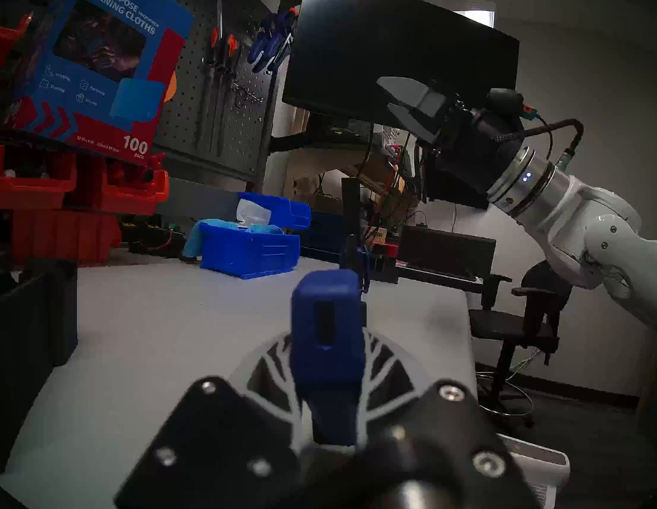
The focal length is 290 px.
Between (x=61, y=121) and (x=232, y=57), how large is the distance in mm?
531

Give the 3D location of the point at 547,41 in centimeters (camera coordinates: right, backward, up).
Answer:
(184.8, -192.8, 180.6)

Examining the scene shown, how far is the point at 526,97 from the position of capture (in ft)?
6.72

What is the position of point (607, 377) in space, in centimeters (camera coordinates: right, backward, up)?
(219.6, -180.2, -97.0)

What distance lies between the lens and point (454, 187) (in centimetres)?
206.6

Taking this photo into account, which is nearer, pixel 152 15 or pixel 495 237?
pixel 152 15

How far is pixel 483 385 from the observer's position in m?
1.74

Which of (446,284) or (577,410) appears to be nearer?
(446,284)

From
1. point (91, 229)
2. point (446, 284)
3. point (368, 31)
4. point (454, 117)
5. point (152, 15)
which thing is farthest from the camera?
point (446, 284)

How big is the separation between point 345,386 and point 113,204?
41.8 centimetres

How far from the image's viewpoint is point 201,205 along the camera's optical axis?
0.68 metres

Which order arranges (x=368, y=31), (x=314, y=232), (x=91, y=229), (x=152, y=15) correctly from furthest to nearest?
(x=314, y=232) > (x=368, y=31) > (x=91, y=229) > (x=152, y=15)

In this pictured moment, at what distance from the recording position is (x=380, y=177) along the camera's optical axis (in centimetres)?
151.7

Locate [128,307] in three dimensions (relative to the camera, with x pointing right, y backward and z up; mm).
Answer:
(-191, -256, -50)

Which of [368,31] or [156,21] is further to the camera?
[368,31]

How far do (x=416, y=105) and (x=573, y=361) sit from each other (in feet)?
8.71

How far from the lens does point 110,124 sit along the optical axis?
0.31 m

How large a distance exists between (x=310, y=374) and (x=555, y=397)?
2.74m

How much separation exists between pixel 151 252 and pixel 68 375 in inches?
17.14

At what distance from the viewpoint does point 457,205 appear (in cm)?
227.9

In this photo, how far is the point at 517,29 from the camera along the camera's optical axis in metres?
2.03

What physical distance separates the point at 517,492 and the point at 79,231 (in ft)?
1.66

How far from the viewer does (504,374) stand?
145.1 cm
